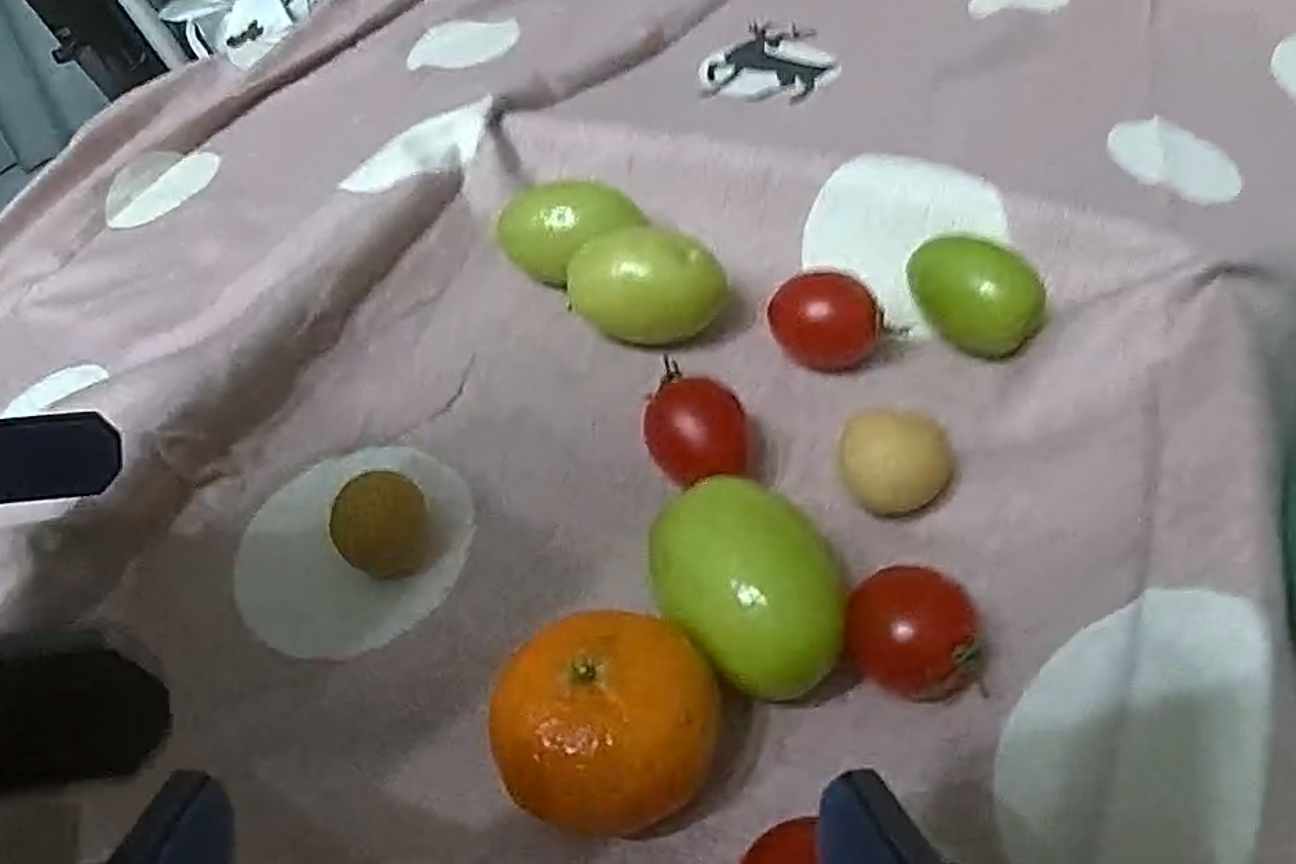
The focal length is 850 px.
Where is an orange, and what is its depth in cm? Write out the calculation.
Location: (603, 725)
Opposite edges: (488, 724), (723, 724)
Apparent size = 723 - 488 = 235 px
Real size ≈ 4.3 cm
Depth = focal length * real size / apparent size = 850 * 4.3 / 235 = 15.6 cm
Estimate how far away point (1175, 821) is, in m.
0.111
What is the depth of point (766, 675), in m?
0.158
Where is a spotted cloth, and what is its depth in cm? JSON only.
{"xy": [1017, 2], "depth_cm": 35.0}
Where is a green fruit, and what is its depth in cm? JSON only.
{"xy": [748, 587], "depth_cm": 15.9}
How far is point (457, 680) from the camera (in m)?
0.194
